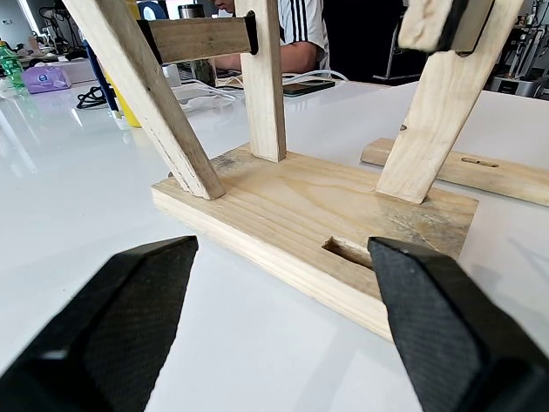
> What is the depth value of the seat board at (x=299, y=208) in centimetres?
roughly 19.3 centimetres
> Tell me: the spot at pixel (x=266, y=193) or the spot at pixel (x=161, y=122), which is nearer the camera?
the spot at pixel (x=161, y=122)
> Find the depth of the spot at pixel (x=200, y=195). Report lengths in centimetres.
roughly 21.0 centimetres
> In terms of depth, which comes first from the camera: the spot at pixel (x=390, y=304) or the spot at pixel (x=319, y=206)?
the spot at pixel (x=390, y=304)
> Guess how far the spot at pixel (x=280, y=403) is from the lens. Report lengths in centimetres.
roughly 11.3 centimetres
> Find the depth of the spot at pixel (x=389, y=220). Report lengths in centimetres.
roughly 17.3 centimetres
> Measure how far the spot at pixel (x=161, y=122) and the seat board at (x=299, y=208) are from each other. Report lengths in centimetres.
roughly 10.8 centimetres
